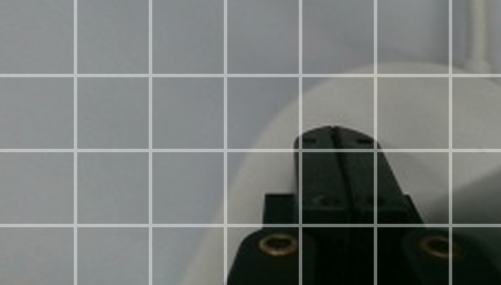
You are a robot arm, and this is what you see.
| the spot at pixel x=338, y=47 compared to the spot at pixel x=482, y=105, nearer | spot at pixel x=482, y=105 |
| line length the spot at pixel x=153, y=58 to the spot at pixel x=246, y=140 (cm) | 4.0 |
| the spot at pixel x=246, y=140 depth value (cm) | 14.7 |
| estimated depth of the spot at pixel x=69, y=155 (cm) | 14.5 |
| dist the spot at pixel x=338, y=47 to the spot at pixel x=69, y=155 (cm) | 9.1 |
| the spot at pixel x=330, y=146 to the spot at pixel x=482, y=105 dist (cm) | 5.9 |
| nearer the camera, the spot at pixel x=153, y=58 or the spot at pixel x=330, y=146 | spot at pixel x=330, y=146 |
